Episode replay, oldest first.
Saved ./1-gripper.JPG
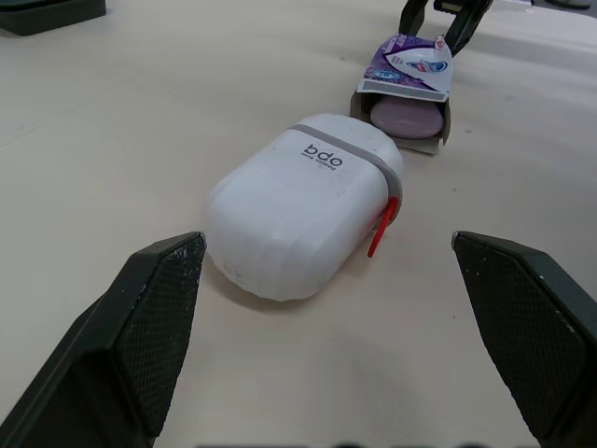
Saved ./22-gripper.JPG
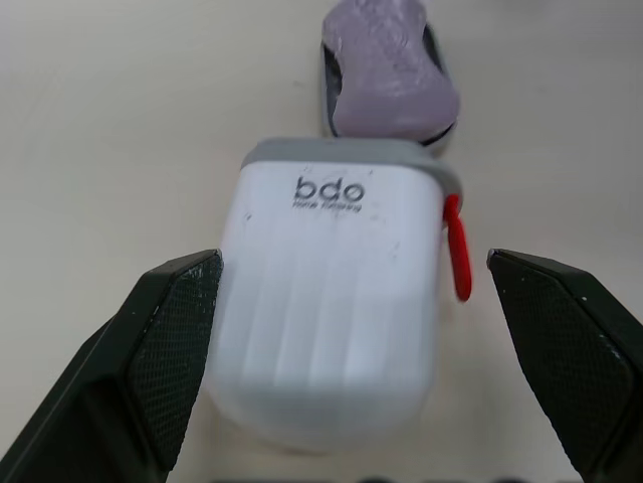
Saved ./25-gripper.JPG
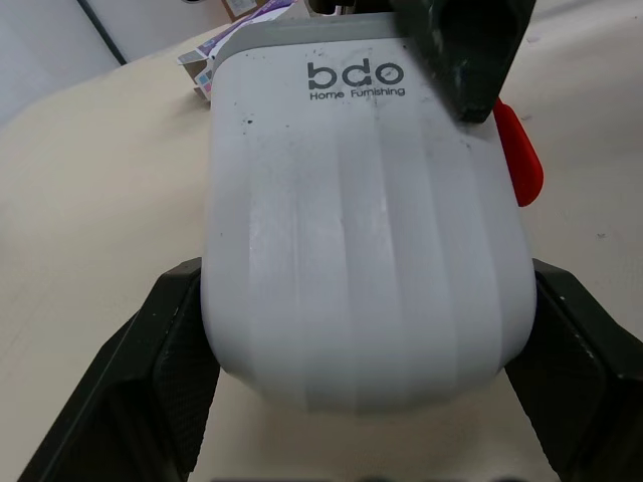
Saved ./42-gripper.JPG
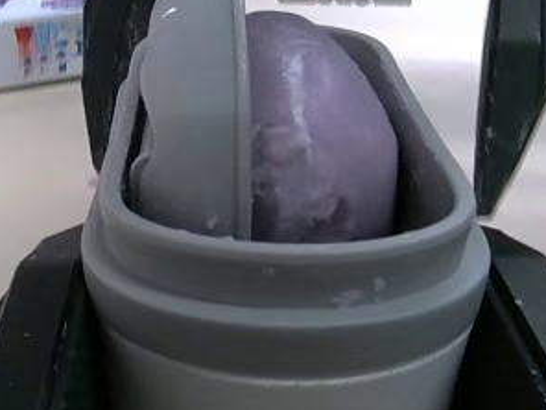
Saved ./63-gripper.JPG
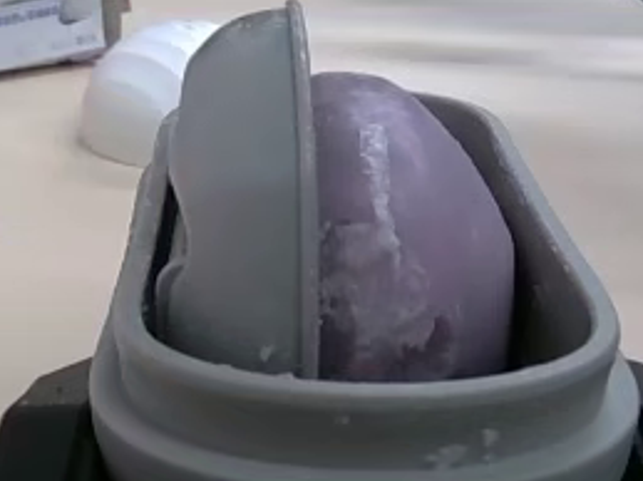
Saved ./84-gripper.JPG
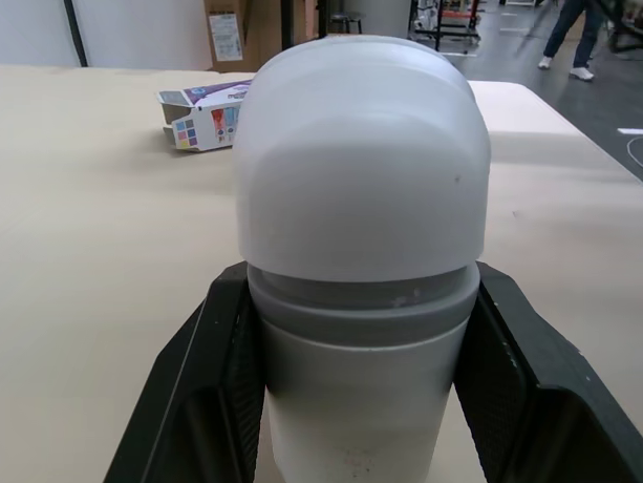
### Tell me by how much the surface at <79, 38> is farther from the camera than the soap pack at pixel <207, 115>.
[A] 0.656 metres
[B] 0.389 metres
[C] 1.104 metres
A

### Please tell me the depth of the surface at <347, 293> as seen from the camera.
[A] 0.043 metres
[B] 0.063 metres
B

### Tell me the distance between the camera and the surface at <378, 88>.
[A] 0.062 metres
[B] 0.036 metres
A

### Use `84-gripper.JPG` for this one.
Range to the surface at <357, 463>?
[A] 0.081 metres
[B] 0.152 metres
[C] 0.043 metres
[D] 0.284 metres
A

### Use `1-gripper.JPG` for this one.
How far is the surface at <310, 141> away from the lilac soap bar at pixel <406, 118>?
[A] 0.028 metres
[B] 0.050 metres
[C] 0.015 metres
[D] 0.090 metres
D

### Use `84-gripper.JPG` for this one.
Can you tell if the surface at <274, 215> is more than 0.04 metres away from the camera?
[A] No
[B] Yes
B

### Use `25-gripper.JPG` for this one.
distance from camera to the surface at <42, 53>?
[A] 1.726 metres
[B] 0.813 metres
B

